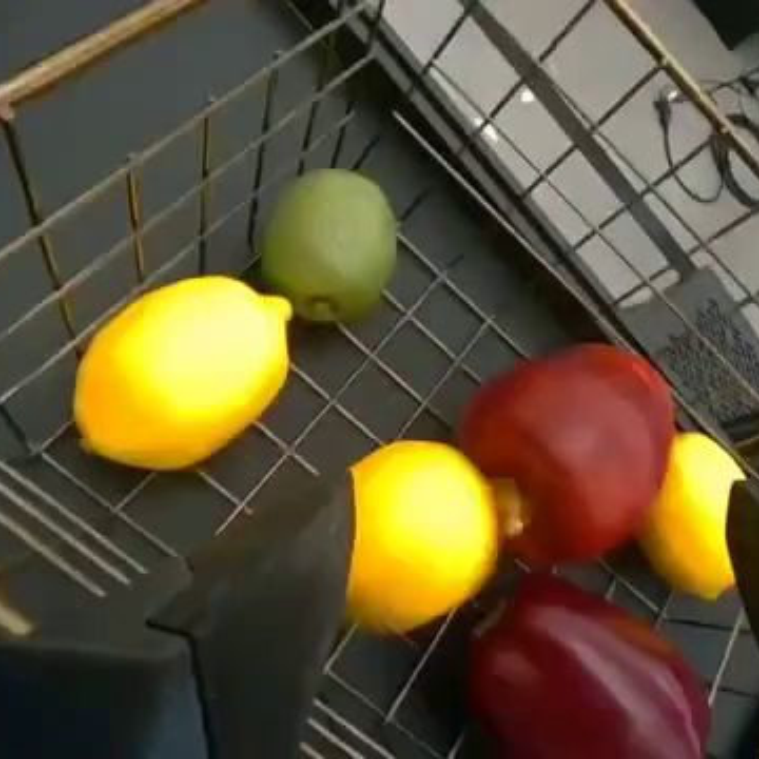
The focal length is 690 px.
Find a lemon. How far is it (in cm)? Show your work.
Position in the image: (184, 374)
Endpoints: (177, 468), (185, 278)
Span in the image = √((185 − 177)² + (468 − 278)²) = 190 px
Physical span ≈ 5.8 cm
Distance = focal length × physical span / span in the image = 690 × 5.8 / 190 = 21.1 cm
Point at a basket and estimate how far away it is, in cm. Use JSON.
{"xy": [123, 85], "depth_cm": 26.0}
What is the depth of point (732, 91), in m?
2.152
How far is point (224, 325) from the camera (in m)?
0.208
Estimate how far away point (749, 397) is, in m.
0.372
